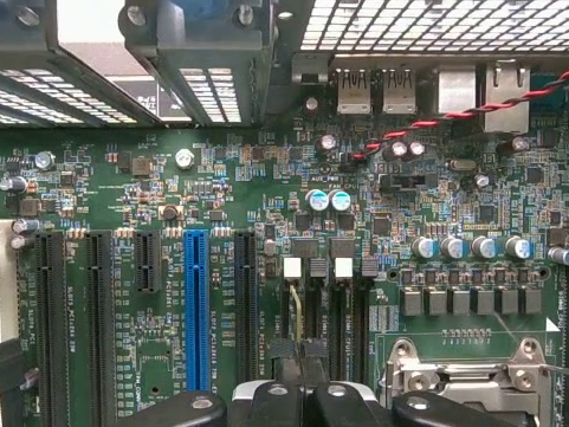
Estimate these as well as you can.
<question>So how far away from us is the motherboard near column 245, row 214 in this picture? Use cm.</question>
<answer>about 20.1 cm</answer>
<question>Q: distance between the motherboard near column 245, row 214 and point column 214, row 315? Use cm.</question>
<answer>about 4.6 cm</answer>
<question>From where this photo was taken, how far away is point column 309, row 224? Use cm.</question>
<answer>about 20.2 cm</answer>
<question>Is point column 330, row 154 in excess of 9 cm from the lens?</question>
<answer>yes</answer>
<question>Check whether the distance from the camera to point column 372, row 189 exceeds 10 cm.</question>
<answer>yes</answer>
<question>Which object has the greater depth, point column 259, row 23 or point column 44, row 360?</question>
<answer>point column 44, row 360</answer>
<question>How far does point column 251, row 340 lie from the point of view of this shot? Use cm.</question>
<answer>about 20.1 cm</answer>
